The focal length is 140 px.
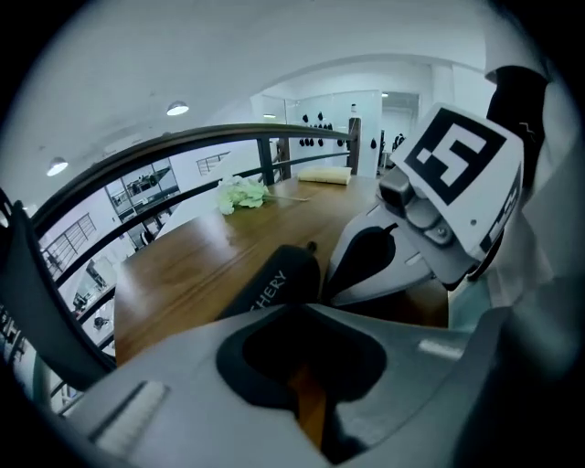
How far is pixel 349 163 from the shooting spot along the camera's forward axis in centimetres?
165.7

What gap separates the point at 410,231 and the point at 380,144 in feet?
14.28

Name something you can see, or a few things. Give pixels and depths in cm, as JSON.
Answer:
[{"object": "case", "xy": [274, 281], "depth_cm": 11.9}]

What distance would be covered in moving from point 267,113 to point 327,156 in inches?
134.07

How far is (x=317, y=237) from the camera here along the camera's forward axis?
256mm

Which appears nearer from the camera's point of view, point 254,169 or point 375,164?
point 254,169

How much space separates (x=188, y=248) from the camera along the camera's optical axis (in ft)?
0.83

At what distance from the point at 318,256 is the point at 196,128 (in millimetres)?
602

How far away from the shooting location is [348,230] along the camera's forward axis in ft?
0.46

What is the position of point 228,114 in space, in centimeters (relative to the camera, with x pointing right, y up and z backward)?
(-174.0, 322.2, -274.7)

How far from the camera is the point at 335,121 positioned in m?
3.01

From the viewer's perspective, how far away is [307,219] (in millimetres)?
309

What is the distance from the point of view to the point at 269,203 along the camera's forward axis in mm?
402

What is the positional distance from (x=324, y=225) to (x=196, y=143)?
543mm

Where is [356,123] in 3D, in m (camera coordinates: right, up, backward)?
(0.829, 1.490, -1.439)

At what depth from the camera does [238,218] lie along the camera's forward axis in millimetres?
339

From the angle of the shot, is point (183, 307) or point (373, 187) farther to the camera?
point (373, 187)

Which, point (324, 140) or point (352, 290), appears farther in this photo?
point (324, 140)
